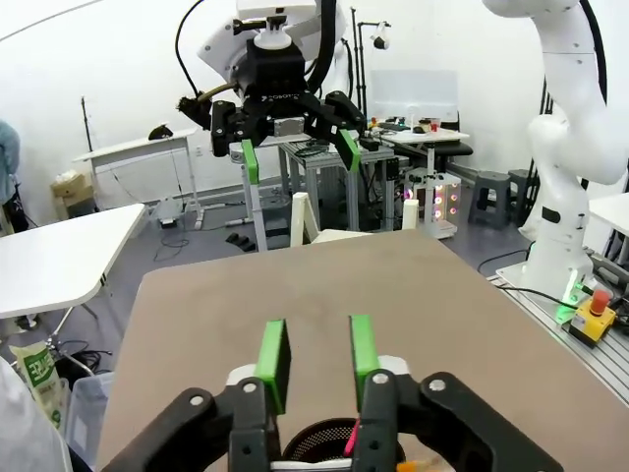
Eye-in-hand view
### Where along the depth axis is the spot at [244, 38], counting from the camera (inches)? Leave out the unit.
13.0

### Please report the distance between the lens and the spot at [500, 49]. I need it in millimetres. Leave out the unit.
2727

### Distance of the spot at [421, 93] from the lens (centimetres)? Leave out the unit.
230.4

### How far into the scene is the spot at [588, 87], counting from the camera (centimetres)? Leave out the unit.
45.4

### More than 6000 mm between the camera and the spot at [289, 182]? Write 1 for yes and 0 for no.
0

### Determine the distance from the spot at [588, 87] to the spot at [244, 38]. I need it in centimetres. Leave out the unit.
57.4

